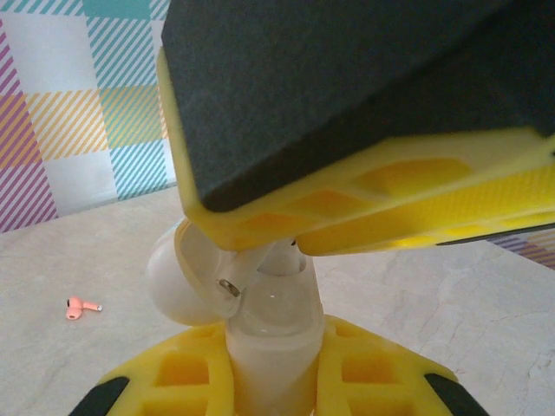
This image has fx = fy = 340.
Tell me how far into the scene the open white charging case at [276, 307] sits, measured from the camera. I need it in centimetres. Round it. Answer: I'd say 7 cm.
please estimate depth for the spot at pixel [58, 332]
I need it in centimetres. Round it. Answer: The depth is 31 cm.
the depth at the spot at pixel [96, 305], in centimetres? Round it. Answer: Maybe 34 cm.
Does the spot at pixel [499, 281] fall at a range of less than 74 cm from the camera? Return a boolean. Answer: True
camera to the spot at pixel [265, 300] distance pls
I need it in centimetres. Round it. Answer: It's roughly 7 cm from the lens.
